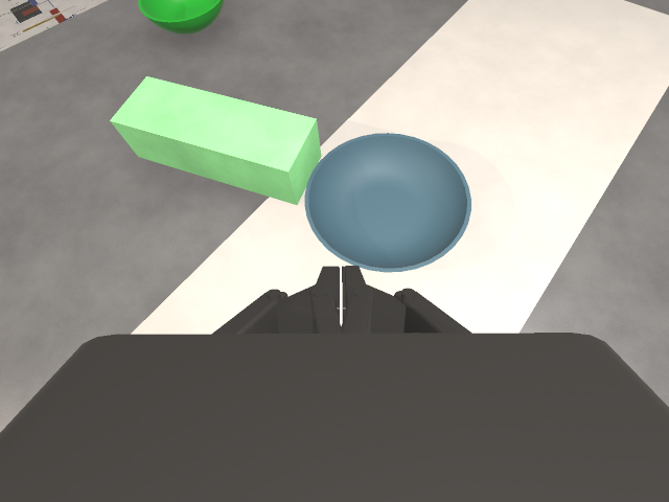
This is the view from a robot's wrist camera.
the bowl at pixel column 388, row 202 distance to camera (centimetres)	30.7
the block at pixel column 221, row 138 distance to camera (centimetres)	29.1
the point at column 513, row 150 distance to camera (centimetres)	32.8
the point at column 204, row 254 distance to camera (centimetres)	30.1
